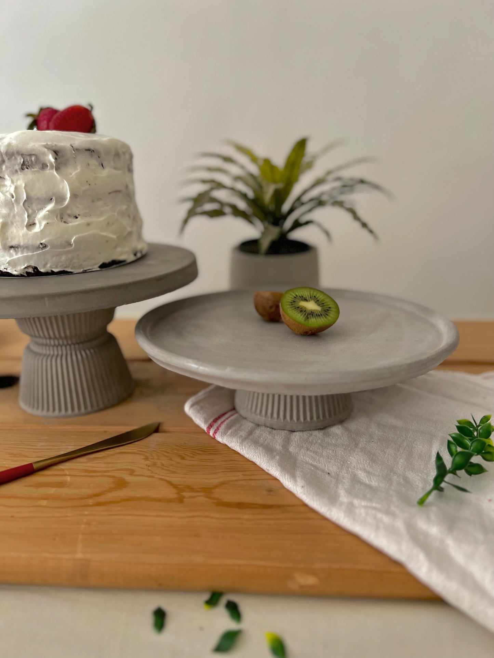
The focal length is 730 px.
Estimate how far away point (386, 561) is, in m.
0.490
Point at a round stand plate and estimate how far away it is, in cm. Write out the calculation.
Position in the image: (296, 359)
Opposite edges: (141, 345), (449, 353)
Span in pixels = √((449 - 141)² + (353 - 345)²) = 308 px
True span ≈ 25.8 cm
Depth = focal length × true span / span in pixels = 730 × 25.8 / 308 = 61.1 cm
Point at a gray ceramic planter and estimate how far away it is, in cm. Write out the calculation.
Position in the image: (273, 269)
Opposite edges: (230, 270), (318, 268)
Span in pixels = √((318 - 230)² + (270 - 268)²) = 88 px
True span ≈ 10.0 cm
Depth = focal length × true span / span in pixels = 730 × 10.0 / 88 = 83.0 cm
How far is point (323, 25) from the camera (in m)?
1.085
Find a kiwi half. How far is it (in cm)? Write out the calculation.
Position in the image: (308, 310)
Opposite edges: (280, 305), (338, 316)
Span in pixels = √((338 - 280)² + (316 - 305)²) = 59 px
True span ≈ 5.1 cm
Depth = focal length × true span / span in pixels = 730 × 5.1 / 59 = 63.1 cm
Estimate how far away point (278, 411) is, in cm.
61.7
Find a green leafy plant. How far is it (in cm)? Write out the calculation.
Position in the image: (274, 193)
Opposite edges: (185, 183), (385, 191)
Span in pixels = √((385 - 185)² + (191 - 183)²) = 200 px
True span ≈ 23.4 cm
Depth = focal length × true span / span in pixels = 730 × 23.4 / 200 = 85.4 cm
